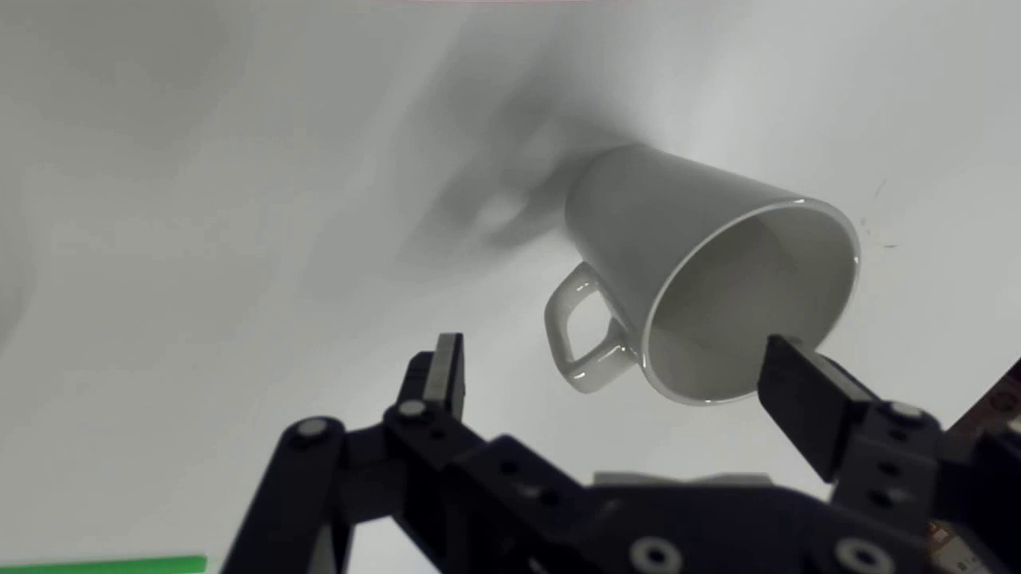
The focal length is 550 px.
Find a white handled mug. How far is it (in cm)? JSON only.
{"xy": [718, 265], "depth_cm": 25.0}
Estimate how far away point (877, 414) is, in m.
0.114
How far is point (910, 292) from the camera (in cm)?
38.6
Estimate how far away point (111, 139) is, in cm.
21.0
